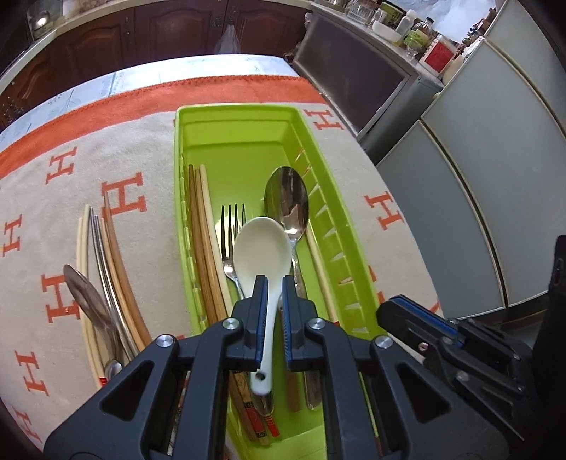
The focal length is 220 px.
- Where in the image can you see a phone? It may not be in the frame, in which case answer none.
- none
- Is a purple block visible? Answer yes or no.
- no
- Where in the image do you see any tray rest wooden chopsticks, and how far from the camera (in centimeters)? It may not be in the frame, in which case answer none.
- x=202, y=226, 16 cm
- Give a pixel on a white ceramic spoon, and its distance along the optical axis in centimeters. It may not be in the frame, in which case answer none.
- x=263, y=248, 15 cm
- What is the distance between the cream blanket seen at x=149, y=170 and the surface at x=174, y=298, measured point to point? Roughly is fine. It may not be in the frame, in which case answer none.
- 12 cm
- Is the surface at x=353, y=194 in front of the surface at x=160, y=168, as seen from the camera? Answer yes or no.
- no
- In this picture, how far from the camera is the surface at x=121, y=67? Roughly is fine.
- 54 cm
